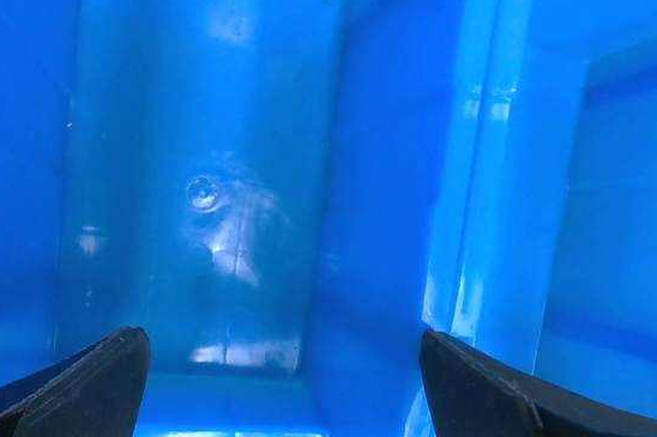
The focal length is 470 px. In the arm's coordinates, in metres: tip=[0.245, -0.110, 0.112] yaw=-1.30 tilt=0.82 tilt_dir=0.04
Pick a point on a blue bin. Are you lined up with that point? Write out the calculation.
Blue bin: pixel (285, 184)
Going straight down, the gripper lands at: (241, 308)
Gap right in the picture ≈ 0.022 m
Gap up in the picture ≈ 0.060 m
Picture right, in the arm's axes = (cos(yaw), sin(yaw)) = (cos(-1.30), sin(-1.30)) = (0.267, -0.964)
Picture up, in the arm's axes = (-sin(yaw), cos(yaw)) = (0.964, 0.267)
Move = gap right × picture right + gap up × picture up = 0.022 × (0.267, -0.964) + 0.060 × (0.964, 0.267) = (0.064, -0.005) m
Target = tip + move = (0.245, -0.110) + (0.064, -0.005) = (0.309, -0.115) m
Length of the move = √(0.064² + (-0.005)²) = 0.064 m
Lined up (within 0.02 m)? 0.064 ≥ 0.02, so no
